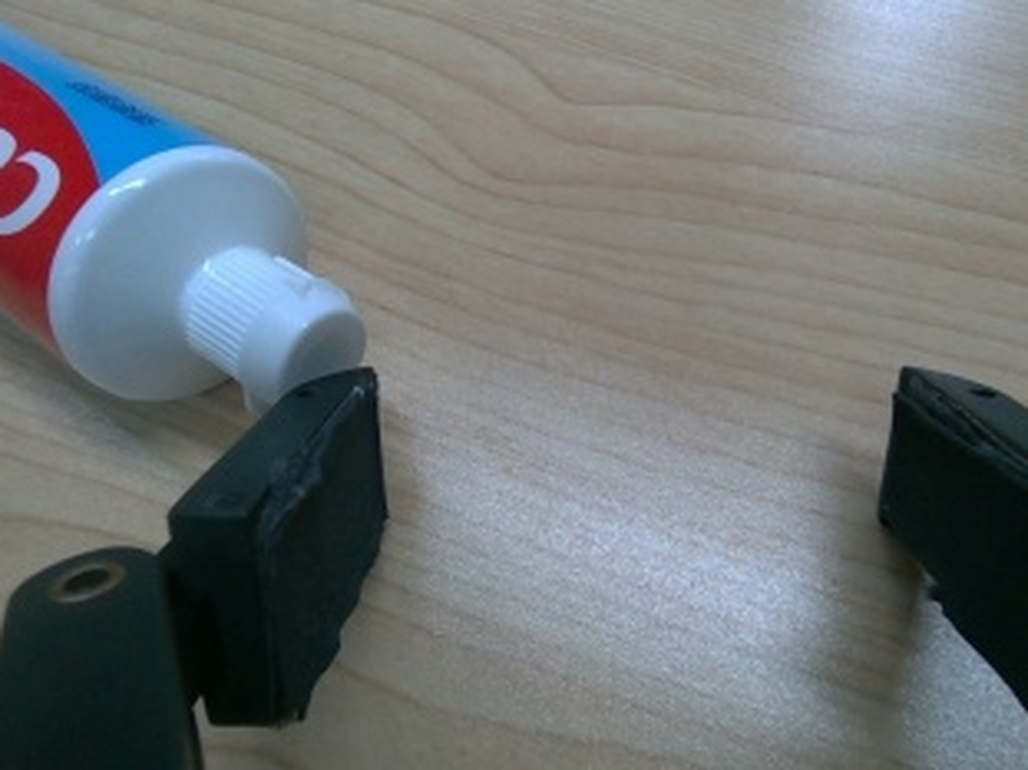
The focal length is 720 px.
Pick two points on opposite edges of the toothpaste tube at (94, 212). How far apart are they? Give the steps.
True size: about 3.5 cm
Endpoints: (29, 333), (151, 109)
Size in the image = sqrt((151 - 29)^2 + (333 - 109)^2) = 255 px
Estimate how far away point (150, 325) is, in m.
0.093
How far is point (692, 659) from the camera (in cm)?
9.8
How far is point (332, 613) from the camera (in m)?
0.075
